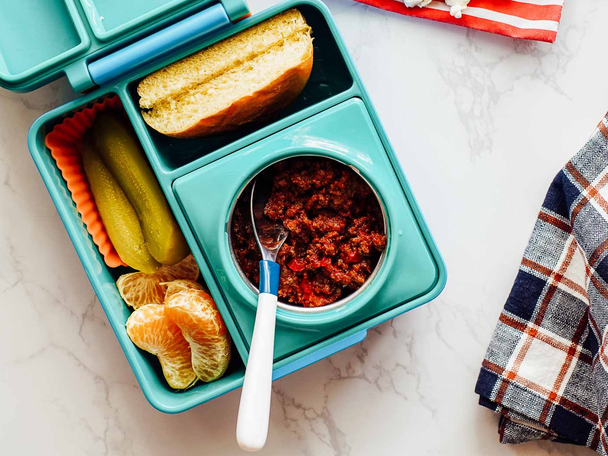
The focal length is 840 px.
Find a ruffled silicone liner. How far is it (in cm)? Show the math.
Position in the image: (76, 175)
Endpoints: (73, 115), (105, 262)
Span in the image = sqrt((105 - 73)**2 + (262 - 115)**2) = 150 px
Physical span ~ 9.3 cm
Depth = focal length * physical span / span in the image = 840 * 9.3 / 150 = 52.1 cm
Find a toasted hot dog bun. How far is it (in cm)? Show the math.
Position in the image: (230, 79)
Endpoints: (145, 120), (310, 43)
Span in the image = sqrt((310 - 145)**2 + (120 - 43)**2) = 182 px
Physical span ~ 10.7 cm
Depth = focal length * physical span / span in the image = 840 * 10.7 / 182 = 49.4 cm
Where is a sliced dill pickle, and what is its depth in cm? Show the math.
Position in the image: (139, 187)
Endpoints: (102, 113), (177, 261)
Span in the image = sqrt((177 - 102)**2 + (261 - 113)**2) = 166 px
Physical span ~ 10.1 cm
Depth = focal length * physical span / span in the image = 840 * 10.1 / 166 = 51.1 cm
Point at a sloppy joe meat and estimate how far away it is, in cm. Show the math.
Position in the image: (315, 230)
Endpoints: (310, 305), (321, 158)
Span in the image = sqrt((321 - 310)**2 + (305 - 158)**2) = 147 px
Physical span ~ 8.3 cm
Depth = focal length * physical span / span in the image = 840 * 8.3 / 147 = 47.4 cm
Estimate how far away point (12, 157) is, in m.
0.56
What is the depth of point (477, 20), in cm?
55.6
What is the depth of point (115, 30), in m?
0.48
